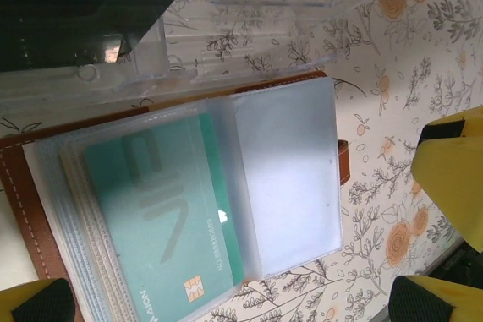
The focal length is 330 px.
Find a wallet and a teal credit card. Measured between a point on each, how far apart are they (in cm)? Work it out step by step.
Wallet: pixel (8, 154), depth ≈ 11.2 cm
Teal credit card: pixel (158, 180), depth ≈ 13.5 cm
Gap in the image plane ≈ 4.8 cm
Depth gap = 13.5 − 11.2 = 2.3 cm
Straight-line distance = √(gap in the image plane² + depth gap²) = √(4.8² + 2.3²) = 5.3 cm
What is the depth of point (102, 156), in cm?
12.1
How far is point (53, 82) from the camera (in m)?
0.119
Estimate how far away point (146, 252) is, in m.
0.137
